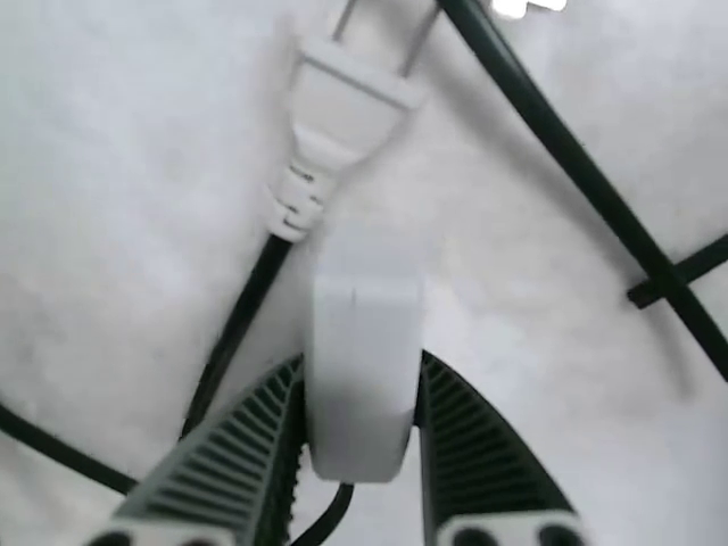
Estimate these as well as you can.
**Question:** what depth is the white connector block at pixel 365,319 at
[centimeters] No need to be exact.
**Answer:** The white connector block at pixel 365,319 sits about 9cm away.

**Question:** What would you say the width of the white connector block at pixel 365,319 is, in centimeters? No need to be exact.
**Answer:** About 2cm, judging by the image.

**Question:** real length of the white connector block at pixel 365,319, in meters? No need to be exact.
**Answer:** About 0.05m, I think.

